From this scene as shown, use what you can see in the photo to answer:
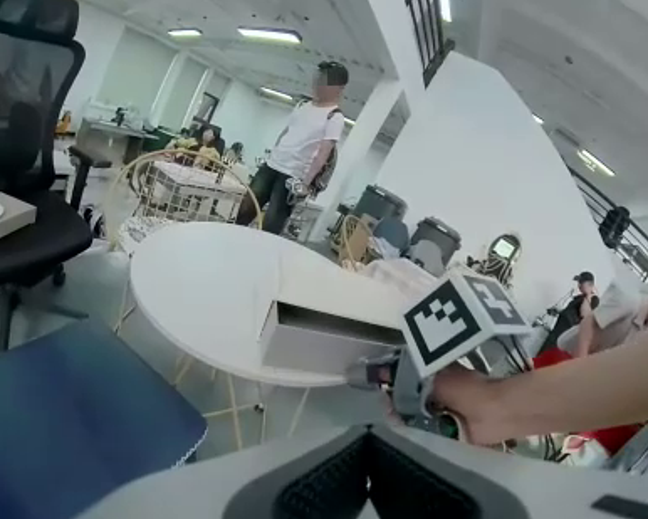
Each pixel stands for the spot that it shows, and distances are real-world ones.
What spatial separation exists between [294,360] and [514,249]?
3844 millimetres

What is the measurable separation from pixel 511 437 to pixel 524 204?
13.107ft

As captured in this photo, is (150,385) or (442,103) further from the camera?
(442,103)

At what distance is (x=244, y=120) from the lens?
6608 mm

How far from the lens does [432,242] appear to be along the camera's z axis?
2672 millimetres

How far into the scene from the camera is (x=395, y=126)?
16.654ft

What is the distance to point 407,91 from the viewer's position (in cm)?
310.6

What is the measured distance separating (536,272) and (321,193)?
323.3 centimetres

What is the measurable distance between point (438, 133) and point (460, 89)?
31.85 inches

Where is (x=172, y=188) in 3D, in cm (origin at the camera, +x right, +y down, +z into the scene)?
(-98.6, -47.6, 158.8)

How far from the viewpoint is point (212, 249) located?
48.9 centimetres

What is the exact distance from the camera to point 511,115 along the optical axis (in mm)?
2947

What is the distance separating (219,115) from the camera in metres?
6.80

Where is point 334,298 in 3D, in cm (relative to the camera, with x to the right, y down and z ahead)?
(1.4, 5.2, 34.0)

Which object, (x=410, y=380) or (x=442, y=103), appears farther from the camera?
(x=442, y=103)

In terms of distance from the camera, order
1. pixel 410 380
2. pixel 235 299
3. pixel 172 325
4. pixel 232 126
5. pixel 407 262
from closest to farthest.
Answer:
1. pixel 410 380
2. pixel 172 325
3. pixel 235 299
4. pixel 407 262
5. pixel 232 126

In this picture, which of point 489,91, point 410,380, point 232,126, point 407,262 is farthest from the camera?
point 232,126

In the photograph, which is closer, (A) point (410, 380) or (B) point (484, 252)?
(A) point (410, 380)

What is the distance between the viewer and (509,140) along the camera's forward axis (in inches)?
117.86

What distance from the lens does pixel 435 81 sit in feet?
11.19

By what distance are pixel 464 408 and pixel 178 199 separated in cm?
189.8

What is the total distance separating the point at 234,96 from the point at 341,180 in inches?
219.30

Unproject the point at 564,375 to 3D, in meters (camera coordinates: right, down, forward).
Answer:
(0.181, 0.082, 0.126)
